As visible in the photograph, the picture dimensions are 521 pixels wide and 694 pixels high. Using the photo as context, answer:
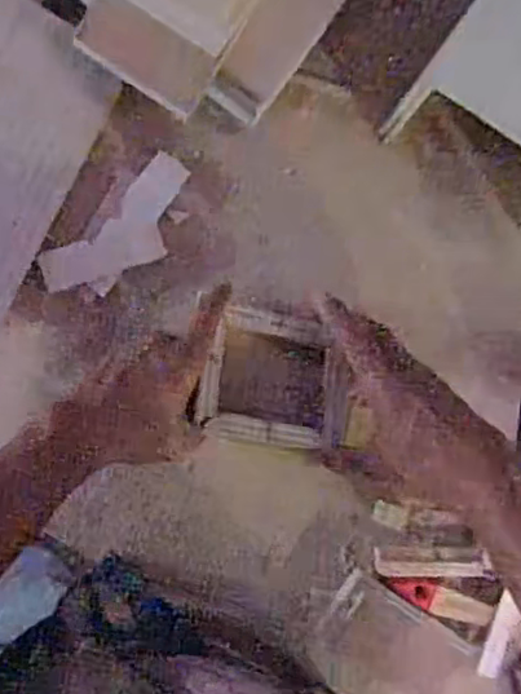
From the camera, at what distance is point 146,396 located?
0.506 m

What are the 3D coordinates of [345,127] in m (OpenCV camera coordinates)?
(0.060, -0.165, 0.632)

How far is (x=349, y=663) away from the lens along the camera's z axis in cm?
59.5

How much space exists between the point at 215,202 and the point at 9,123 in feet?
0.546

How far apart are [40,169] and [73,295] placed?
0.316ft

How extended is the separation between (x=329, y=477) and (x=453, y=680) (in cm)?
18.1

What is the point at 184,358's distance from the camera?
52.7cm

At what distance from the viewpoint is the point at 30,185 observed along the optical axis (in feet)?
1.909

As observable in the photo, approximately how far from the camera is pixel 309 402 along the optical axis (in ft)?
1.943

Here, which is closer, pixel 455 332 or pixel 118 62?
pixel 118 62

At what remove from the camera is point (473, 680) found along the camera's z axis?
1.937 ft

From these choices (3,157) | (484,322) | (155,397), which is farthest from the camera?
(484,322)

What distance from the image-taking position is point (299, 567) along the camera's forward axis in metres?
0.595

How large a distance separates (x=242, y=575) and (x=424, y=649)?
0.150 meters

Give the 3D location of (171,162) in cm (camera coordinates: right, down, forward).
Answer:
(-7.1, -13.9, 60.7)

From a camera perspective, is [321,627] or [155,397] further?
[321,627]

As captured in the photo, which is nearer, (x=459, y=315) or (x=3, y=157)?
(x=3, y=157)

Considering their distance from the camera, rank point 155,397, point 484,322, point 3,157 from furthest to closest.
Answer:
point 484,322
point 3,157
point 155,397

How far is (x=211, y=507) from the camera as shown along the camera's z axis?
1.888 feet

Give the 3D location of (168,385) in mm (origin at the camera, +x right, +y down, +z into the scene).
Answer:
(-63, 27, 518)

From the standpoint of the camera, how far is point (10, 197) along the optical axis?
0.576 metres

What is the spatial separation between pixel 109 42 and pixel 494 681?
53.7cm

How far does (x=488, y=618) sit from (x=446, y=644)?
0.036 metres
